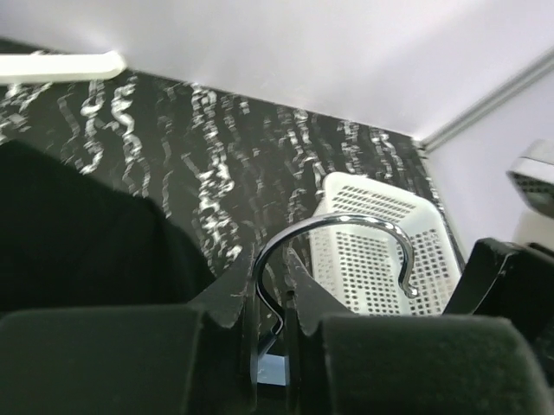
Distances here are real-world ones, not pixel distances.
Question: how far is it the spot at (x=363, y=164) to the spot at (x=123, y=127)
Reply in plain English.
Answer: I'd say 49.4 cm.

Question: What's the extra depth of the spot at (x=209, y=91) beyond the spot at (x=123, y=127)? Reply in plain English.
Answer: By about 12.1 cm.

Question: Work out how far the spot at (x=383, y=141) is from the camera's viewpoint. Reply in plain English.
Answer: Somewhere near 84.1 cm.

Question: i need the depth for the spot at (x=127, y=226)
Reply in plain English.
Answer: Somewhere near 43.1 cm.

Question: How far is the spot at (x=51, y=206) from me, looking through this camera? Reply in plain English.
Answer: The depth is 38.4 cm.

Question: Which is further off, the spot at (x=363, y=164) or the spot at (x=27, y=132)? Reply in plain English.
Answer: The farther one is the spot at (x=363, y=164).

